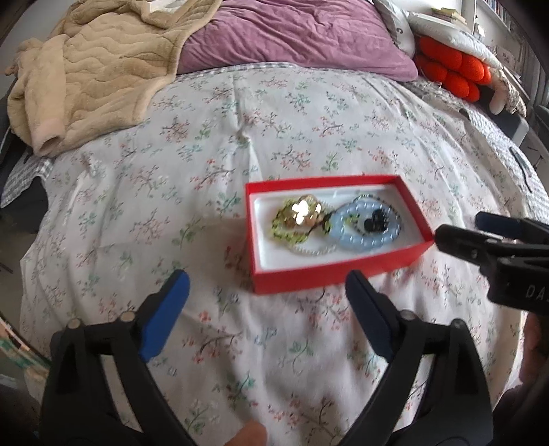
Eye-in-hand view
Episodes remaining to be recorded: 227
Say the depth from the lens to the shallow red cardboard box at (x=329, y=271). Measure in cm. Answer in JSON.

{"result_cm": 16.0}

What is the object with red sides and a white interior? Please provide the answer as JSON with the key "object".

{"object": "box"}

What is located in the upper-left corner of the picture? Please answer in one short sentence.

It is a thick beige piece of fabric resembling a blanket or a garment.

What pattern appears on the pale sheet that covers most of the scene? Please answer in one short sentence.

The sheet bears a pattern of small flowers and leafy sprigs.

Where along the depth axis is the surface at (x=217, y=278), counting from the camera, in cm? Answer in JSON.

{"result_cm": 19.6}

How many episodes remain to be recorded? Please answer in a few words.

227 episodes

